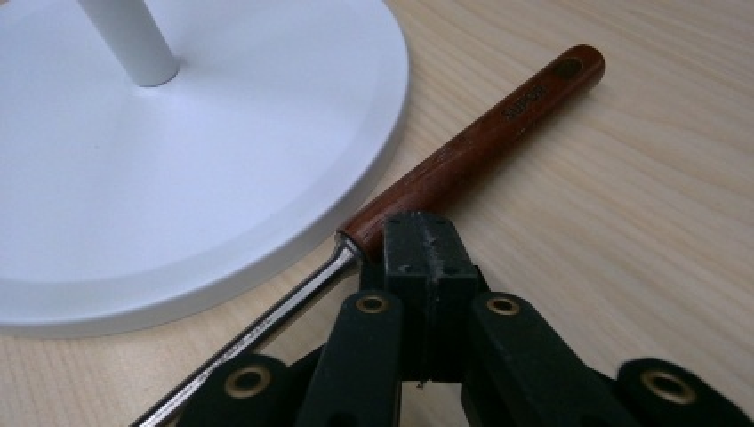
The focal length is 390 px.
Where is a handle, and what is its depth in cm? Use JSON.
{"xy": [427, 191], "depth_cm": 10.3}
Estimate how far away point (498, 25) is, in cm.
18.5
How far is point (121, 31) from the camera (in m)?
0.134
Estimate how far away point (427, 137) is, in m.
0.150
